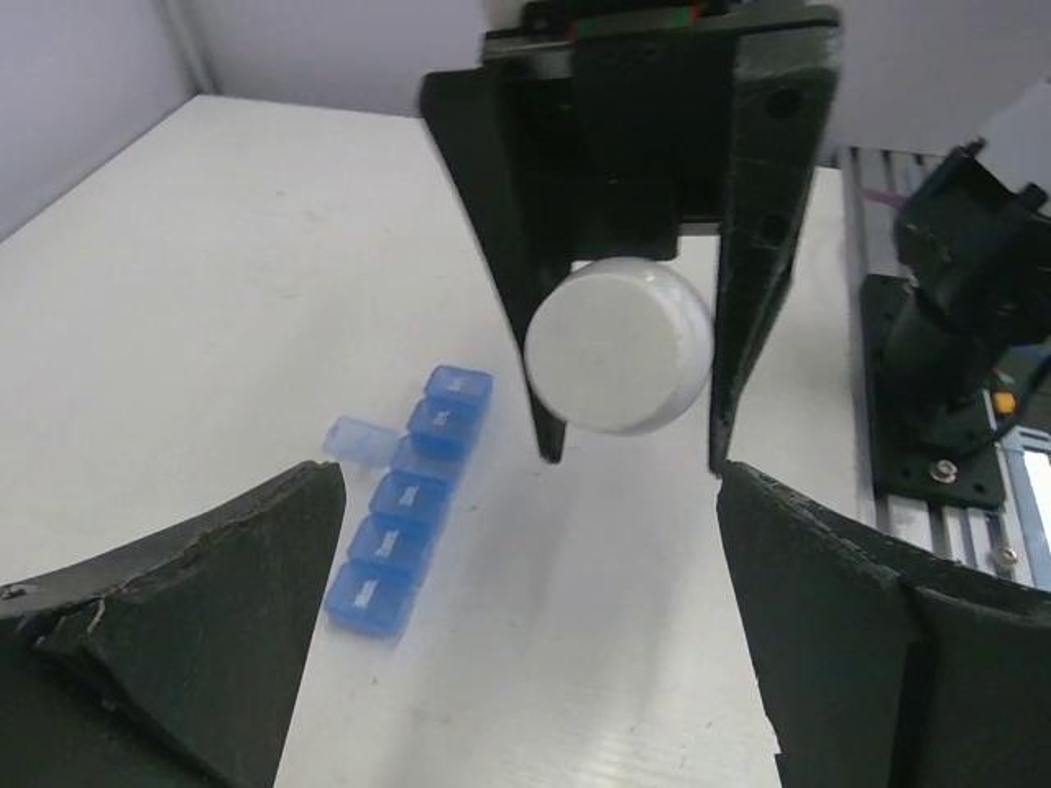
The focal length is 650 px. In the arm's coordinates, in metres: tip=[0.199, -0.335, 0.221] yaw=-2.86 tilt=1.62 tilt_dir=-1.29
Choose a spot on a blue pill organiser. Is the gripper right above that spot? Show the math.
Blue pill organiser: at (403, 511)
Where the gripper would land: (541, 731)
Error right in the picture ≈ -0.073 m
Error up in the picture ≈ 0.103 m
Picture right, in the arm's axes = (cos(yaw), sin(yaw)) = (cos(-2.86), sin(-2.86)) = (-0.961, -0.278)
Picture up, in the arm's axes = (-sin(yaw), cos(yaw)) = (0.278, -0.961)
Move = error right × picture right + error up × picture up = -0.073 × (-0.961, -0.278) + 0.103 × (0.278, -0.961) = (0.099, -0.079) m
New position = tip + move = (0.199, -0.335) + (0.099, -0.079) = (0.298, -0.414) m
Distance to move = √(0.099² + (-0.079)²) = 0.127 m
Lined up (within 0.02 m)? 0.127 ≥ 0.02, so no
